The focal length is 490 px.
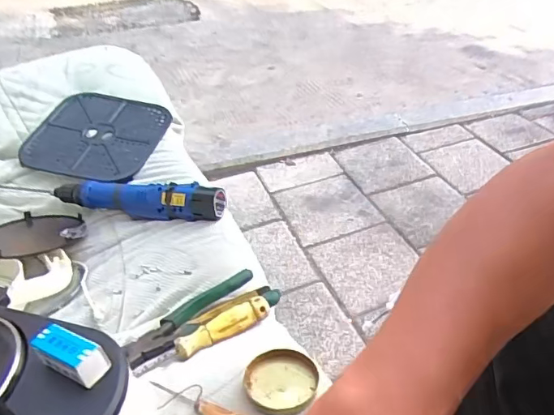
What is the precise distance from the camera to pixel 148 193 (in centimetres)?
73.1

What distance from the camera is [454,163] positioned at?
4.817 ft

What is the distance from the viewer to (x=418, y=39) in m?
2.462

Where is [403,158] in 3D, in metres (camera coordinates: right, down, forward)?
(0.385, -0.149, 1.476)

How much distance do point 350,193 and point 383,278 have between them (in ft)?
1.040

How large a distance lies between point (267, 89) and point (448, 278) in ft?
5.123

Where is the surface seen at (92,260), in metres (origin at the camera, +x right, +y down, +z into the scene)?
(-0.259, 0.075, 0.714)

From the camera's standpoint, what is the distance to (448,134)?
5.227 feet

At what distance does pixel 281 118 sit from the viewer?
1.645m

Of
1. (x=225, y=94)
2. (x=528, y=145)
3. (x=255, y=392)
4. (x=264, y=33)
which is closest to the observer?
(x=255, y=392)

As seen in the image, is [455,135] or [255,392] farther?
[455,135]

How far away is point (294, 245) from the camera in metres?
1.227

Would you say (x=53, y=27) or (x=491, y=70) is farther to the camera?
(x=53, y=27)

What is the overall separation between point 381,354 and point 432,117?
4.993ft

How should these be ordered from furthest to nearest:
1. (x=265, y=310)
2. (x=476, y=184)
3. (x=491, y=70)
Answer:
(x=491, y=70), (x=476, y=184), (x=265, y=310)

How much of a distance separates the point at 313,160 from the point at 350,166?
4.38 inches

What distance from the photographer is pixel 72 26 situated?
90.68 inches

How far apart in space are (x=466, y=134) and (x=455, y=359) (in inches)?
57.09

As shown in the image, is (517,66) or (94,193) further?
(517,66)

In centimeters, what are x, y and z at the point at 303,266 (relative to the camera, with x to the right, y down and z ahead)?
(6.5, 14.1, 117.5)

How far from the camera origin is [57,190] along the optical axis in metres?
0.787

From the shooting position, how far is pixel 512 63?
6.703ft

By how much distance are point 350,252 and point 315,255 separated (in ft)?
0.290
